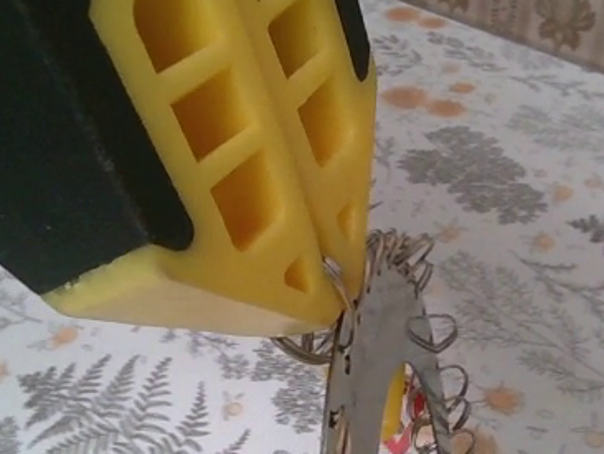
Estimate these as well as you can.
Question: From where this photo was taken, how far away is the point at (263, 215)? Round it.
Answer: 8cm

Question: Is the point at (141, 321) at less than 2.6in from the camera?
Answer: No

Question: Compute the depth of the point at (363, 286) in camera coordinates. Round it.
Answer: 11cm

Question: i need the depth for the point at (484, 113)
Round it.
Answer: 56cm

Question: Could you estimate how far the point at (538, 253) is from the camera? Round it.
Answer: 42cm

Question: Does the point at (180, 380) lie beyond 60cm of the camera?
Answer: No

